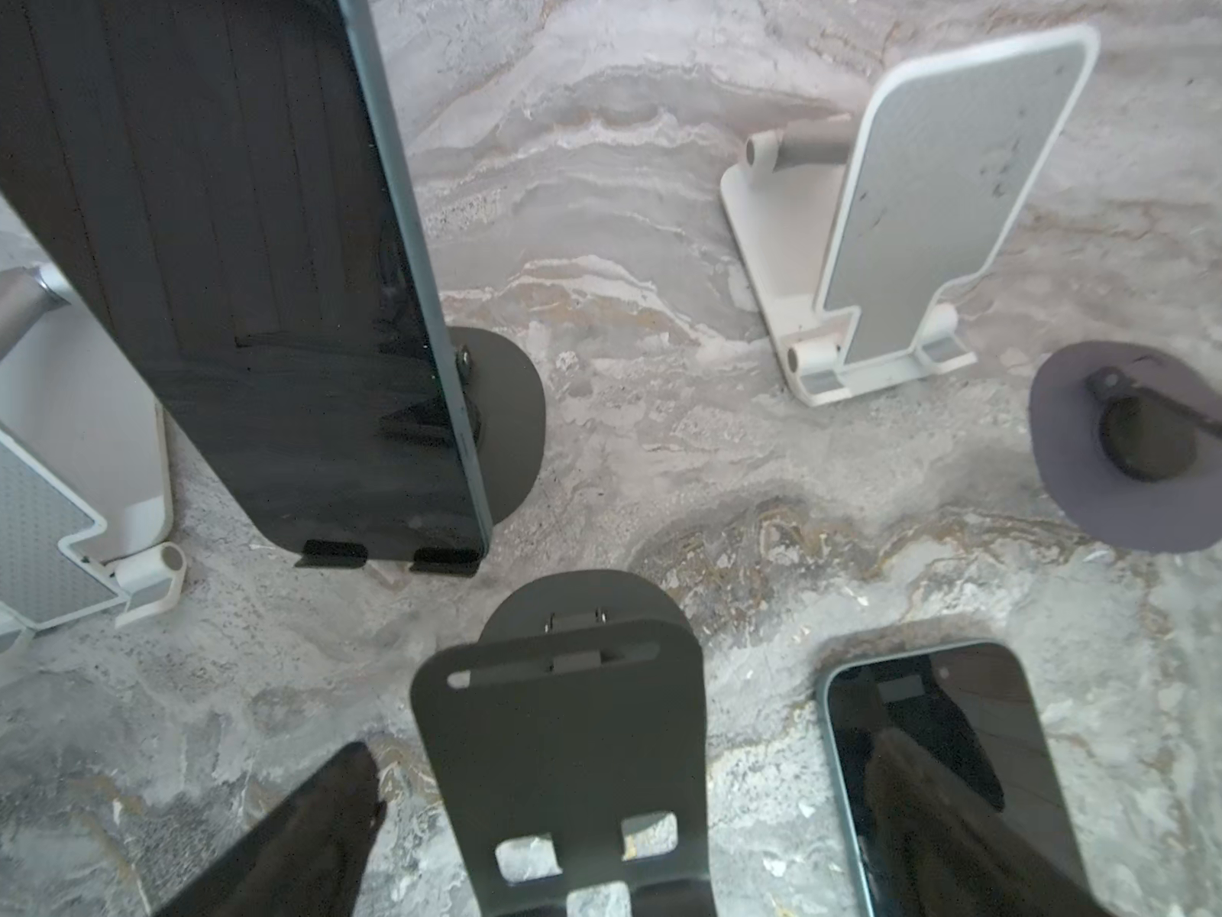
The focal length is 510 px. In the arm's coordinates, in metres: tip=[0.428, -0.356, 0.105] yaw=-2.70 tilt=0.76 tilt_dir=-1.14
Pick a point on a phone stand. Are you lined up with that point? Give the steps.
Phone stand: pixel (563, 727)
Going straight down, the gripper lands at: (617, 760)
Gap right in the picture ≈ -0.010 m
Gap up in the picture ≈ 0.006 m
Picture right, in the arm's axes = (cos(yaw), sin(yaw)) = (cos(-2.70), sin(-2.70)) = (-0.904, -0.427)
Picture up, in the arm's axes = (-sin(yaw), cos(yaw)) = (0.427, -0.904)
Move = gap right × picture right + gap up × picture up = -0.010 × (-0.904, -0.427) + 0.006 × (0.427, -0.904) = (0.012, -0.001) m
Goal = tip + move = (0.428, -0.356) + (0.012, -0.001) = (0.440, -0.357) m
Length of the move = √(0.012² + (-0.001)²) = 0.012 m
Lined up (within 0.02 m)? 0.012 < 0.02, so yes
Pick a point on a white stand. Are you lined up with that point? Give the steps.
White stand: pixel (874, 215)
Going straight down, the gripper lands at: (617, 760)
Gap right in the picture ≈ 0.076 m
Gap up in the picture ≈ 0.133 m
Picture right, in the arm's axes = (cos(yaw), sin(yaw)) = (cos(-2.70), sin(-2.70)) = (-0.904, -0.427)
Picture up, in the arm's axes = (-sin(yaw), cos(yaw)) = (0.427, -0.904)
Move = gap right × picture right + gap up × picture up = 0.076 × (-0.904, -0.427) + 0.133 × (0.427, -0.904) = (-0.012, -0.153) m
Goal = tip + move = (0.428, -0.356) + (-0.012, -0.153) = (0.416, -0.509) m
Length of the move = √((-0.012)² + (-0.153)²) = 0.153 m
Lined up (within 0.02 m)? 0.153 ≥ 0.02, so no
